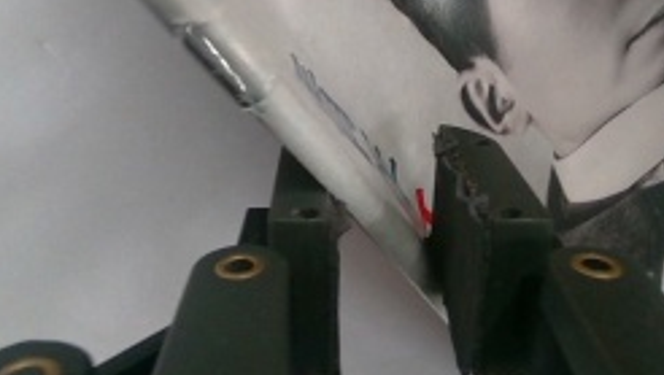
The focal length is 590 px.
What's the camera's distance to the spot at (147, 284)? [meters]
0.157

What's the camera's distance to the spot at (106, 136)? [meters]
0.169

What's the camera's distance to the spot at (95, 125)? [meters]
0.169

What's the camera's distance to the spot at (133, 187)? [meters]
0.166

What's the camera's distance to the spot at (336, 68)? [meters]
0.098

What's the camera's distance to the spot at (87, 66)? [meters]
0.175

